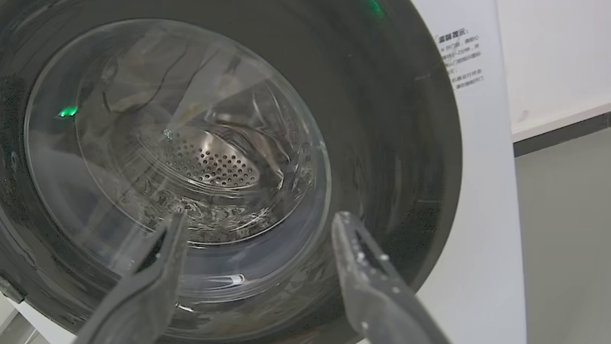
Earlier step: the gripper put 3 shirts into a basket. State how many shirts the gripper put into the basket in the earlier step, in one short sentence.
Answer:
The gripper put 3 shirts into the basket.
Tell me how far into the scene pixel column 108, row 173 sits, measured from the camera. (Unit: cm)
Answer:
About 39 centimeters from the camera.
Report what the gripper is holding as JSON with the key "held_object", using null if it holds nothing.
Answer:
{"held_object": null}
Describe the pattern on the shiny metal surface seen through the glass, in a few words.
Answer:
Many small round holes
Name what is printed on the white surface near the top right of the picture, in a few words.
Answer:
Small dark printed text
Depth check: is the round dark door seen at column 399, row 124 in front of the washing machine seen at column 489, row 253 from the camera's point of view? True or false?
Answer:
True
